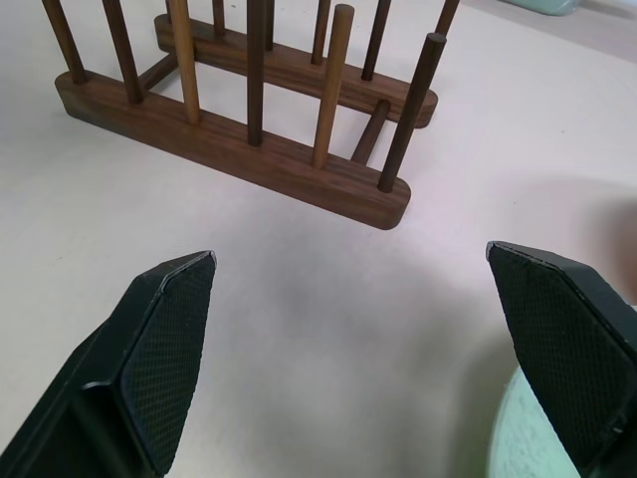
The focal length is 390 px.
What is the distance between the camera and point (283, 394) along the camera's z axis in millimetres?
150

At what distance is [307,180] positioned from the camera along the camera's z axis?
0.206 meters

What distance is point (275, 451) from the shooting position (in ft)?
0.450

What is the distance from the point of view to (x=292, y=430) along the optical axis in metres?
0.142

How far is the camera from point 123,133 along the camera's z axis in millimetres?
232

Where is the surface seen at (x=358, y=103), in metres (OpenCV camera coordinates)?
(0.032, -0.095, 0.275)

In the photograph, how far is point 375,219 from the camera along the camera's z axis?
0.678 ft

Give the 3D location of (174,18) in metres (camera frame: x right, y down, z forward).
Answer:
(-0.064, -0.102, 0.180)

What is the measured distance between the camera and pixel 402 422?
14.9 centimetres

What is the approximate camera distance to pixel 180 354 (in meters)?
0.078

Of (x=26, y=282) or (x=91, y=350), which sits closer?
(x=91, y=350)

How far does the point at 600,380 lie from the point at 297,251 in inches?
5.68

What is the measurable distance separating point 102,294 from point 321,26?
21.4cm

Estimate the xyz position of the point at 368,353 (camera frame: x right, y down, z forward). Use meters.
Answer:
(0.023, 0.048, 0.165)

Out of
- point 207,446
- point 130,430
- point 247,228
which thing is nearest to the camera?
point 130,430

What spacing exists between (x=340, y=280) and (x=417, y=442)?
2.94 inches

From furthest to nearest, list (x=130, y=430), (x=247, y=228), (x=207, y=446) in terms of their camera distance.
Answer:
(x=247, y=228) → (x=207, y=446) → (x=130, y=430)

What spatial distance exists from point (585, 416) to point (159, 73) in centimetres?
28.4

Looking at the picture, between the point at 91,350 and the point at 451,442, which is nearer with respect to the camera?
the point at 91,350

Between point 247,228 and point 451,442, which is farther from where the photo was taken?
point 247,228

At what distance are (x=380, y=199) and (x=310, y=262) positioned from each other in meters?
0.048

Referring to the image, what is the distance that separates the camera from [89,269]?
0.176m

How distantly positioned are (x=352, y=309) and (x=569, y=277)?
11.2 centimetres
